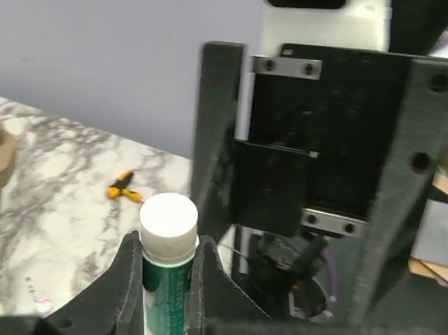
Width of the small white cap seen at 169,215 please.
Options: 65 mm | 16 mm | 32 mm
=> 16 mm
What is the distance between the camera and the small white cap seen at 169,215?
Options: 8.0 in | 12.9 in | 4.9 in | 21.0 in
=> 4.9 in
